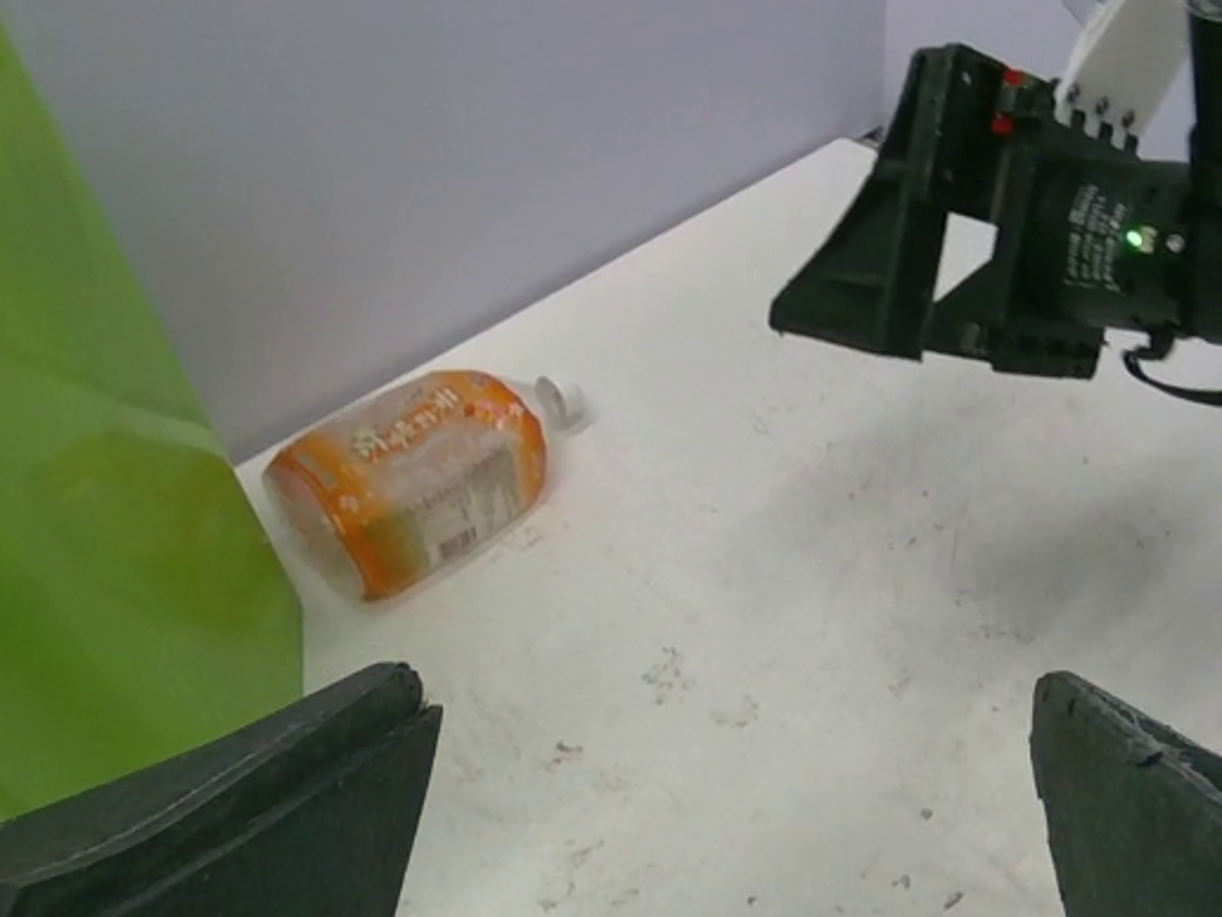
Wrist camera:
Prompt: Can the hand, opened 2 inches, get around the bottle? Answer yes or no.
Response: no

Prompt: Tell me the actual length of the bottle.
Response: The span of the bottle along its longest direction is 7.7 inches.

Prompt: Straight-line distance, the green bin at pixel (29, 605) to the bottle at pixel (406, 482)?
Response: The green bin at pixel (29, 605) and the bottle at pixel (406, 482) are 11.1 inches apart.

